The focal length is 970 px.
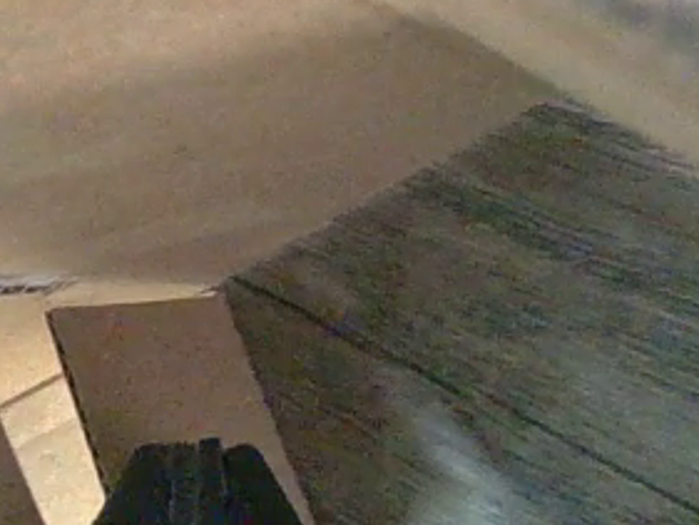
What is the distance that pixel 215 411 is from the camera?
4.88 inches

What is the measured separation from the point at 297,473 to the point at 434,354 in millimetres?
26

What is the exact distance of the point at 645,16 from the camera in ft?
0.372

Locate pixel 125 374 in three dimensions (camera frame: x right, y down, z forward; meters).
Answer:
(-0.026, 0.013, 0.113)

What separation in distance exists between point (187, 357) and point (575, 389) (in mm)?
46

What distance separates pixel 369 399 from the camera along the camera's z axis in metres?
0.130

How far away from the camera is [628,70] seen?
115 mm

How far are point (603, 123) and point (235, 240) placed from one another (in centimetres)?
4.5

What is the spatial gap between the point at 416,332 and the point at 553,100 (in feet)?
0.108

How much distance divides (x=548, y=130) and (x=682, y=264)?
0.81 inches

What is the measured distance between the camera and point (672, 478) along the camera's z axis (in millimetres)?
116

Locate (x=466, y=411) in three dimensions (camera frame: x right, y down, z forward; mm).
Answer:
(14, 18, 125)

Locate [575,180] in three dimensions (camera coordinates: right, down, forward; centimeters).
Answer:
(2.6, -1.0, 11.8)

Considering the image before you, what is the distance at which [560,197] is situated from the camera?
119mm

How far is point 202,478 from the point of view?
0.085 meters

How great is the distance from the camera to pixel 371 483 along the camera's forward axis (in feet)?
0.429

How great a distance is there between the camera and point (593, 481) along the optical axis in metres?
0.119
